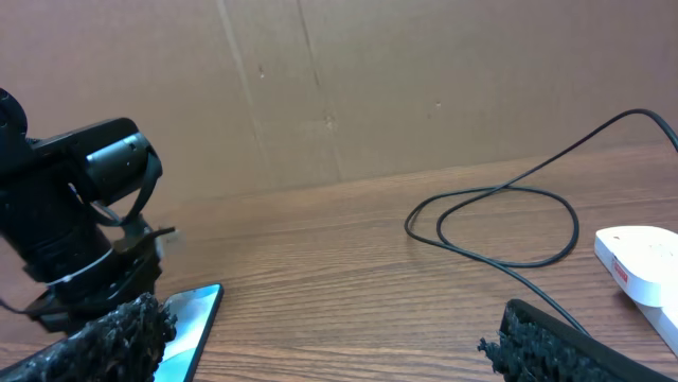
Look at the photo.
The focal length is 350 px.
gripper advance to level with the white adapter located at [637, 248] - 7 inches
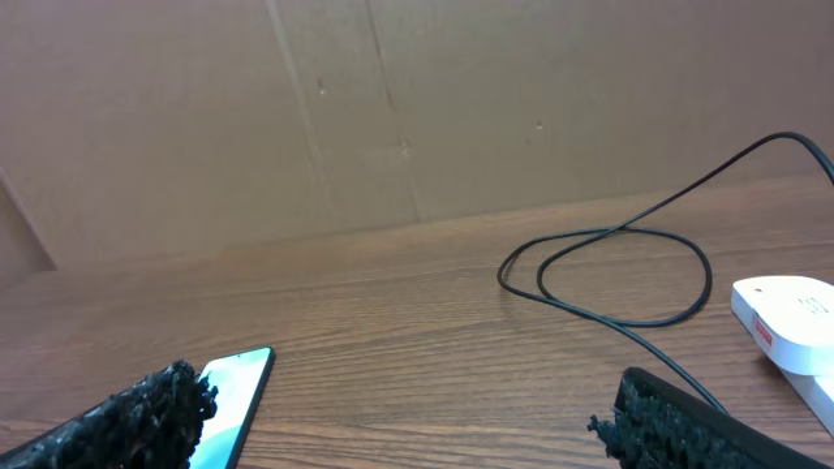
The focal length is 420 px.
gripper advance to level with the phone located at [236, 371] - 10 inches
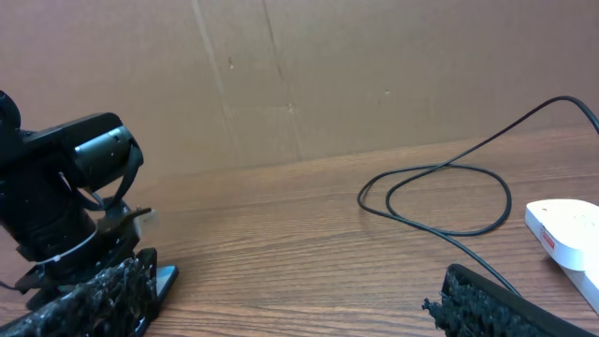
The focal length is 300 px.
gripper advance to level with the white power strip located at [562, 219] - 7 inches
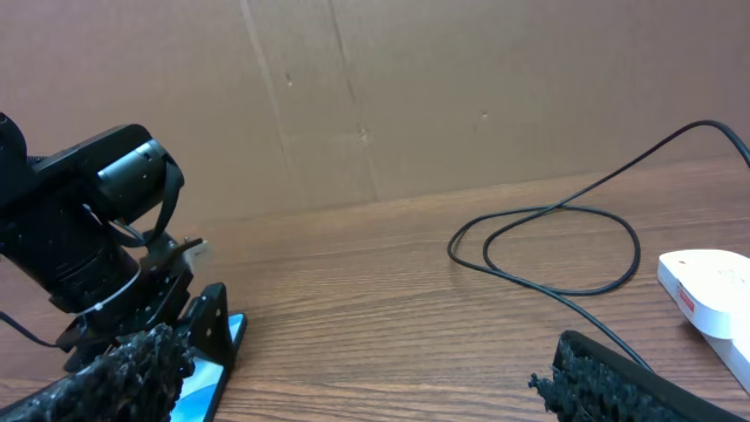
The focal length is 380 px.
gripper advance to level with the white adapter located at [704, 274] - 7 inches
